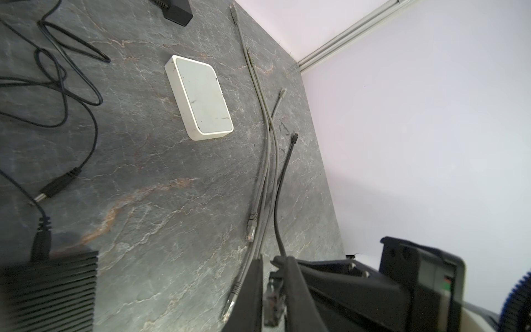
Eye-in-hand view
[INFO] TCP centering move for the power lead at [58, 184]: 16.2cm left / 0.9cm up
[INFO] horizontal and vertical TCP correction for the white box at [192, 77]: 10.2cm left / 7.0cm up
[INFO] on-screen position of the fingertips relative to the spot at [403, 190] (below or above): below
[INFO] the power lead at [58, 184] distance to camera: 14.5cm
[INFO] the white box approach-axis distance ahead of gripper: 22.0cm
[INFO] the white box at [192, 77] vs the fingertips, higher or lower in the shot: higher
